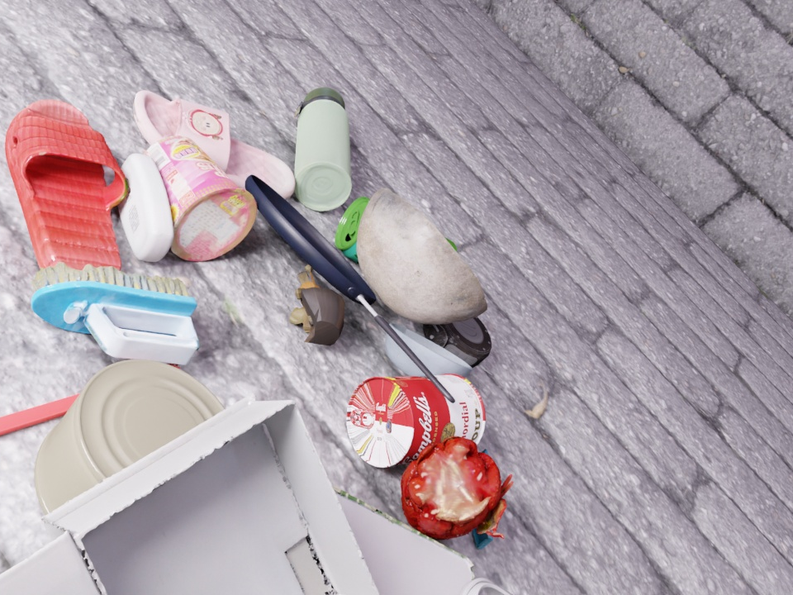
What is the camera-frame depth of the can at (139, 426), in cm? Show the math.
Edge pixels: (36, 492), (210, 390)
True size parallel to the image plane ~ 14.5 cm
Size in pixels = sqrt((210 - 36)**2 + (492 - 390)**2) = 202 px
Focal length ~ 760 px
Depth = focal length * true size / size in pixels = 760 * 14.5 / 202 = 54.6 cm
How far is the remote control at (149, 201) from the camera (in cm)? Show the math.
Edge pixels: (134, 153), (154, 262)
True size parallel to the image plane ~ 10.9 cm
Size in pixels = sqrt((154 - 134)**2 + (262 - 153)**2) = 111 px
Depth = focal length * true size / size in pixels = 760 * 10.9 / 111 = 74.6 cm
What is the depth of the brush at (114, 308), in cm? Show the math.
Edge pixels: (31, 303), (192, 320)
True size parallel to the image plane ~ 13.5 cm
Size in pixels = sqrt((192 - 31)**2 + (320 - 303)**2) = 162 px
Depth = focal length * true size / size in pixels = 760 * 13.5 / 162 = 63.3 cm
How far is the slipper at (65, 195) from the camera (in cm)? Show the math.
Edge pixels: (45, 100), (94, 266)
True size parallel to the image plane ~ 16.3 cm
Size in pixels = sqrt((94 - 45)**2 + (266 - 100)**2) = 173 px
Depth = focal length * true size / size in pixels = 760 * 16.3 / 173 = 71.6 cm
